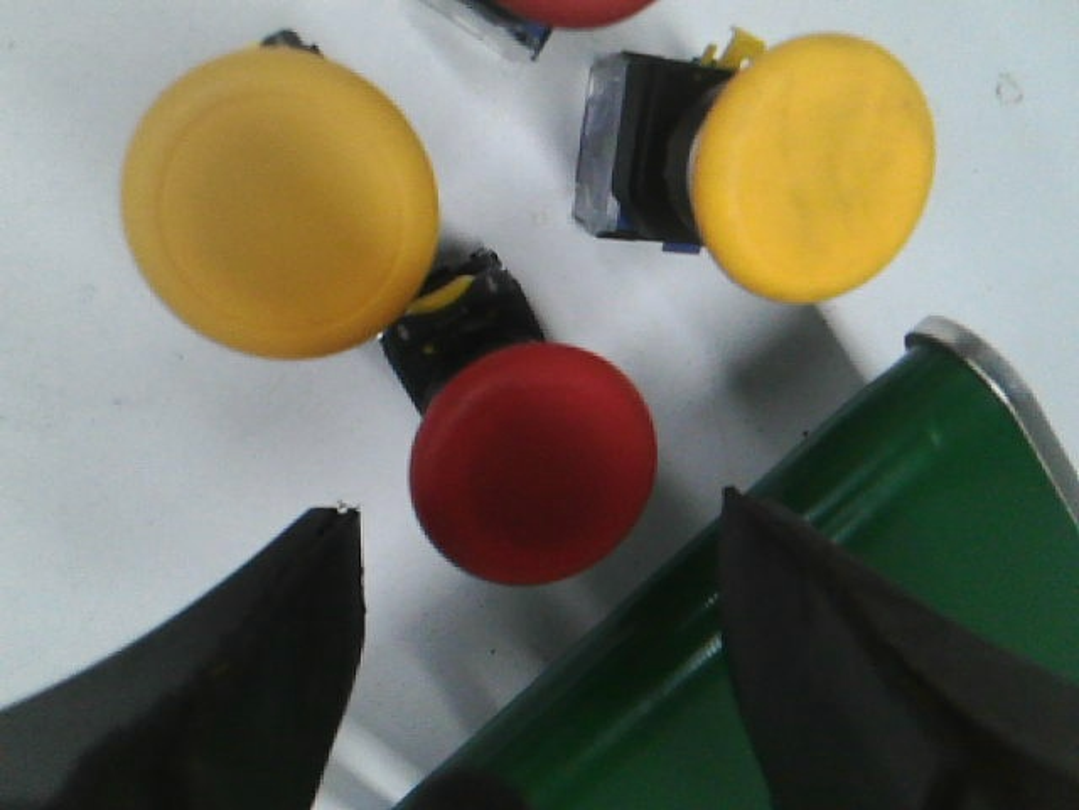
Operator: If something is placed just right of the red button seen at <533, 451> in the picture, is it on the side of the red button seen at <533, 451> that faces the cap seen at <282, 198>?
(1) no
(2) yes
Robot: 1
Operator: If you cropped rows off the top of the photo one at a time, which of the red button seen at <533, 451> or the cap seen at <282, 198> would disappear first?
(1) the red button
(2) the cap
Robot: 2
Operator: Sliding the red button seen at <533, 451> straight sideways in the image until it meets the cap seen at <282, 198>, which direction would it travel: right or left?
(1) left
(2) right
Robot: 1
